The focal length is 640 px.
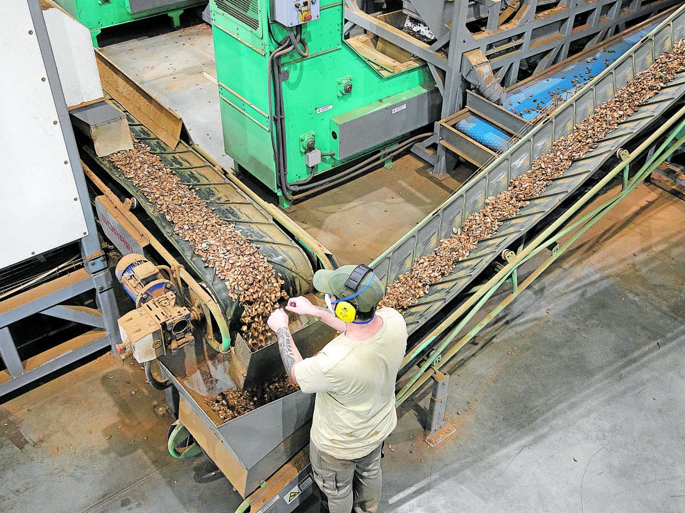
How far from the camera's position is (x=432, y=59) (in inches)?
238

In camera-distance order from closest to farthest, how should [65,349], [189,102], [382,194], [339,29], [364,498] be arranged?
[364,498], [65,349], [339,29], [382,194], [189,102]

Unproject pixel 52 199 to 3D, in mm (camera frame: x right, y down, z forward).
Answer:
(-1654, -326, 3610)

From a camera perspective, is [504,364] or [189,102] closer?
[504,364]

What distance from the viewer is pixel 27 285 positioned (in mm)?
3948

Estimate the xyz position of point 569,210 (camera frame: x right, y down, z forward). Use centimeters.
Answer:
(145, -29, 405)

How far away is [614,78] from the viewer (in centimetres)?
519

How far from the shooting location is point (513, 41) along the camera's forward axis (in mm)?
6162

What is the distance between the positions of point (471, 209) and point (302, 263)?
1.39 metres

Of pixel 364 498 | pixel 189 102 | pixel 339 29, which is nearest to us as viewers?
pixel 364 498

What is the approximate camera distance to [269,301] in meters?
3.61

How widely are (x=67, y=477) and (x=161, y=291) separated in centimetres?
143

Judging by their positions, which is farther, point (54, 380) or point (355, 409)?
point (54, 380)

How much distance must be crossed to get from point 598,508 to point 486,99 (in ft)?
12.1

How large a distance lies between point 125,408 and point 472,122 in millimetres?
4008

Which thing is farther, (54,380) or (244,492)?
(54,380)

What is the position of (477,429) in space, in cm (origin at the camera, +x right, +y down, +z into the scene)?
(89, 114, 418)

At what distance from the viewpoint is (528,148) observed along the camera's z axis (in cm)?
478

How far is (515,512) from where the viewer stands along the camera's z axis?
3.74 meters

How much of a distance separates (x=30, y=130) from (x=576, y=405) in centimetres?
378

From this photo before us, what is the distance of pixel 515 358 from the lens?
15.3 feet

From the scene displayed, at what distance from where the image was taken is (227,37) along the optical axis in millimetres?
5405

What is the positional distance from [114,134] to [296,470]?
8.54 ft
